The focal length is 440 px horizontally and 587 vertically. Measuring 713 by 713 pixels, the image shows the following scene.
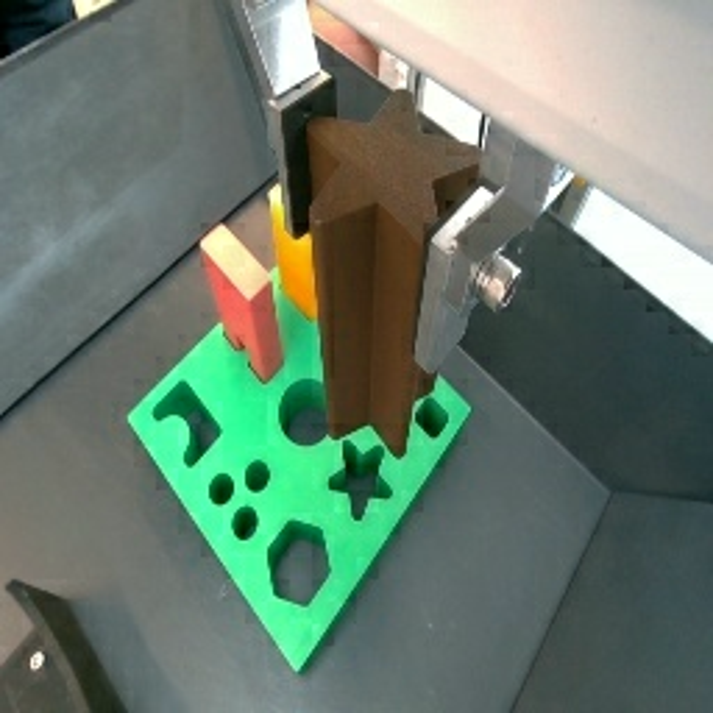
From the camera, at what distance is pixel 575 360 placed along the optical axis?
40.8 centimetres

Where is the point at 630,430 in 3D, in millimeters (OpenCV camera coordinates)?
(258, 51, 393)

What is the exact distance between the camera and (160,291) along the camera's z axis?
51.6cm

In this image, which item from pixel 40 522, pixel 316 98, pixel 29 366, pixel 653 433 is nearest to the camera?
pixel 316 98

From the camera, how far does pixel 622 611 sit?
355mm

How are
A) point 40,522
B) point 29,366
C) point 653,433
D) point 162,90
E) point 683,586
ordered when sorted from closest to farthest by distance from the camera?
point 683,586 → point 653,433 → point 40,522 → point 29,366 → point 162,90

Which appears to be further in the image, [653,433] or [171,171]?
[171,171]

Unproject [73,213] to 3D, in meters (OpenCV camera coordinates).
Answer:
(-0.300, -0.117, 0.470)

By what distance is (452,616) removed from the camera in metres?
0.387

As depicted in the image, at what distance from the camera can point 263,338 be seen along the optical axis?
0.374 m

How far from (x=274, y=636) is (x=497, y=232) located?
1.015ft

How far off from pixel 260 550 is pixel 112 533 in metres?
0.158

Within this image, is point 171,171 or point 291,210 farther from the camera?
point 171,171

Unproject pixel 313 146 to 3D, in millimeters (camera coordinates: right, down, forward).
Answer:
(-12, -54, 148)

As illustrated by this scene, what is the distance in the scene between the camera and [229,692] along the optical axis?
360 millimetres

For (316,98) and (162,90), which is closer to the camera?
(316,98)

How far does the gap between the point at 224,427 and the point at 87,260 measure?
231 millimetres

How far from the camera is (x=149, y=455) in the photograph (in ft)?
1.435

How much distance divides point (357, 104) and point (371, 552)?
0.355 m

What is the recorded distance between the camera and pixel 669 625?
0.329 meters

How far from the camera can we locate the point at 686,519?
37.1 cm

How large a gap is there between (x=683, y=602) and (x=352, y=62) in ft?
1.554

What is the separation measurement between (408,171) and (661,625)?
1.183 feet
